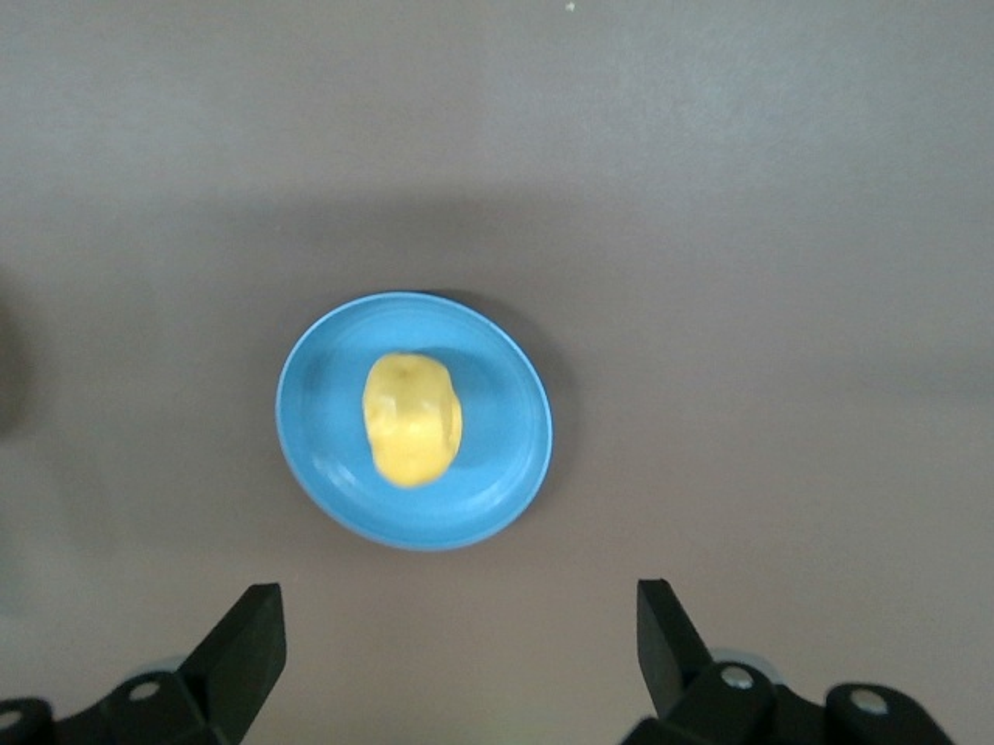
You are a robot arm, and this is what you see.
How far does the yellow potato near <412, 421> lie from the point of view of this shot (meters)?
The yellow potato near <412, 421> sits about 0.393 m away.
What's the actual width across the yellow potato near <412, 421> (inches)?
The yellow potato near <412, 421>: about 2.6 in.
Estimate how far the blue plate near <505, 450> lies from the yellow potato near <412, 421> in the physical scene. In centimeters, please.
Best guess: 8.0 cm.
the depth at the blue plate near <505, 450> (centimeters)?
It's about 43.8 cm away.
